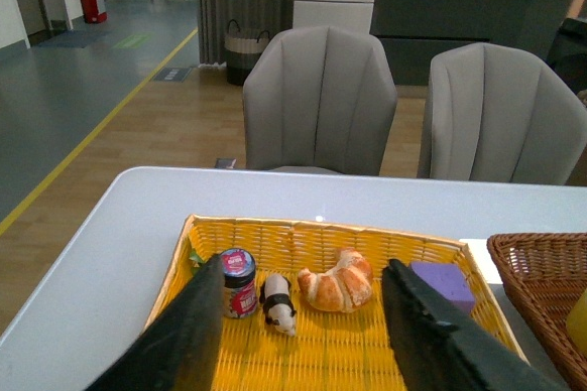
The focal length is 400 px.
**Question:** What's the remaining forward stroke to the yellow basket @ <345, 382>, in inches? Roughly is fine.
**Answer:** 7 inches in the pointing direction.

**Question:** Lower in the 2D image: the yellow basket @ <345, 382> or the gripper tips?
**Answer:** The yellow basket @ <345, 382> is lower in the 2D image.

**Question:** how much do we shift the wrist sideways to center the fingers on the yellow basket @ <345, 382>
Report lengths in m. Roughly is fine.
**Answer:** Approximately 0.08 meters to the right.

